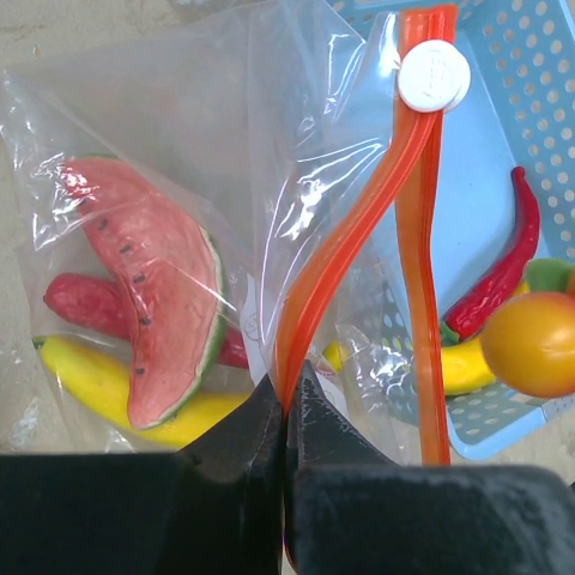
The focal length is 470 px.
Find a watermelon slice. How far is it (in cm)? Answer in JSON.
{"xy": [163, 262], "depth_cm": 23.7}
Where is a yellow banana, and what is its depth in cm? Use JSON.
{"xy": [89, 374], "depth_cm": 23.4}
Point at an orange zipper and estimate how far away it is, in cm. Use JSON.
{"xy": [405, 174], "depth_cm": 11.4}
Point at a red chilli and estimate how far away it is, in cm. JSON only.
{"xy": [467, 316], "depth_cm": 33.0}
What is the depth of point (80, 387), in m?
0.23
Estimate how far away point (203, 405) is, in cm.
25.4
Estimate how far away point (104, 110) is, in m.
0.29
